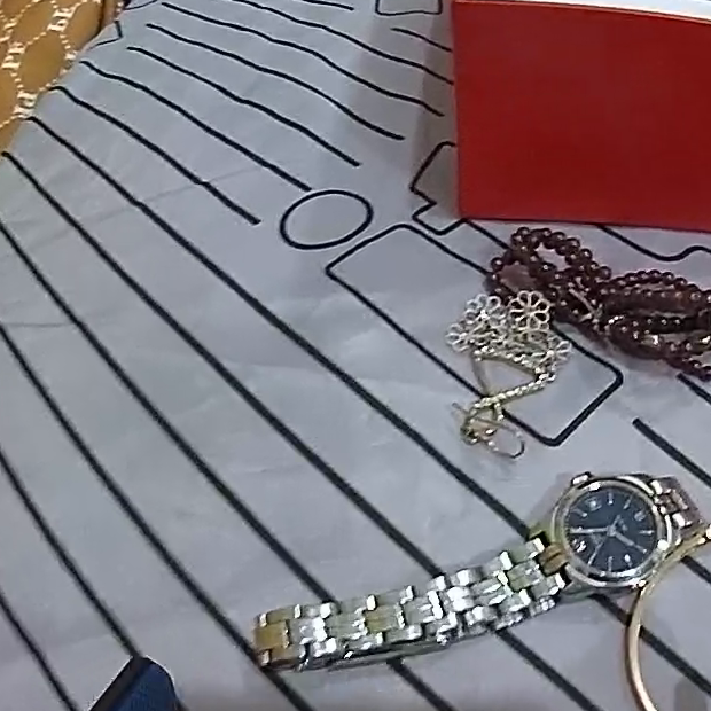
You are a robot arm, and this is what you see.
Q: As seen in the frame, should the dark blue dial be carried up or down to reach the red box seen at (693, 54)?
A: Up.
Q: Is the dark blue dial more than 8.9 mm in width?
A: Yep.
